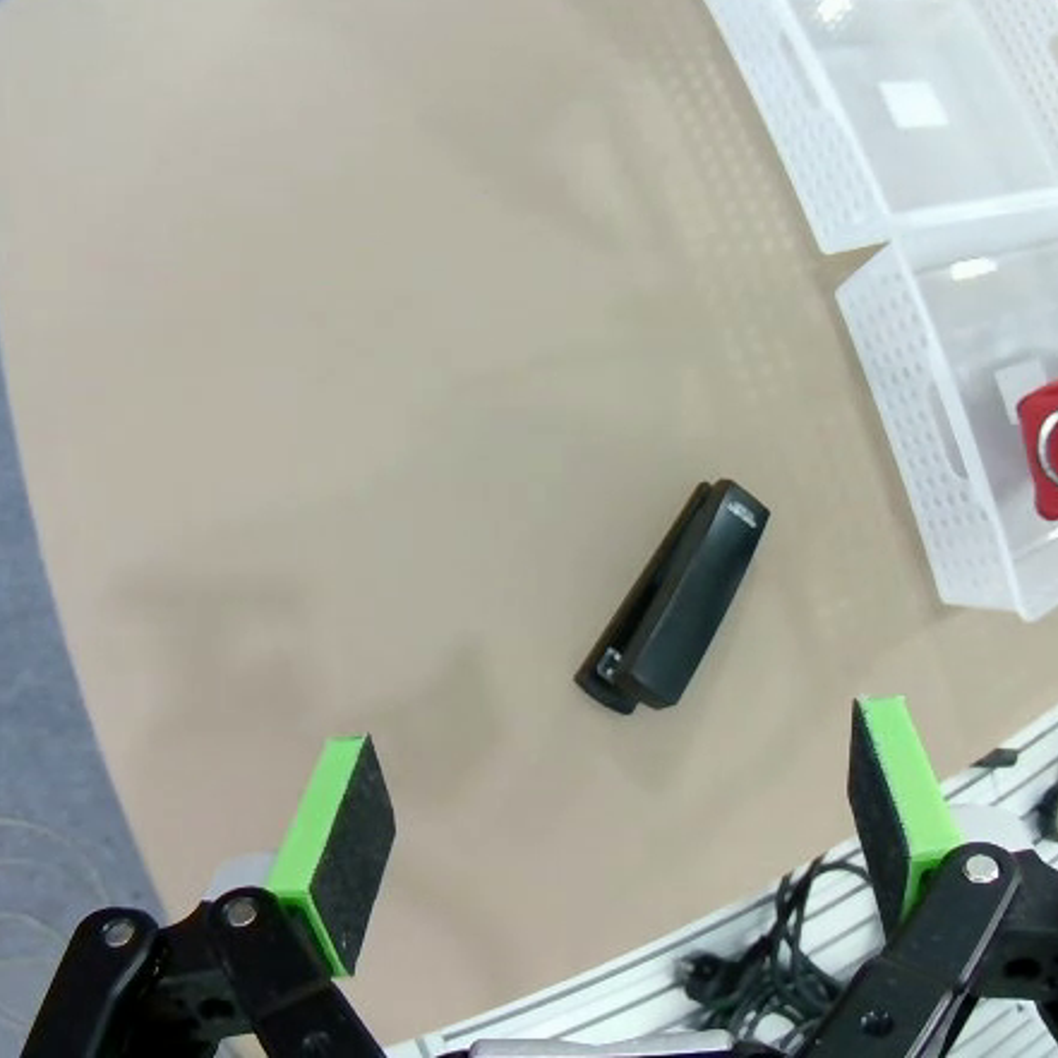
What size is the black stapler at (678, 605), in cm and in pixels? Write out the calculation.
Physical span ≈ 12.0 cm
Edge pixels: (613, 708), (750, 494)
Span in the image = √((750 - 613)² + (708 - 494)²) = 254 px
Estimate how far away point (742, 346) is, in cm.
45.5
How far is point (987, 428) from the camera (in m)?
0.491
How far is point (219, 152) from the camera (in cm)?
39.8
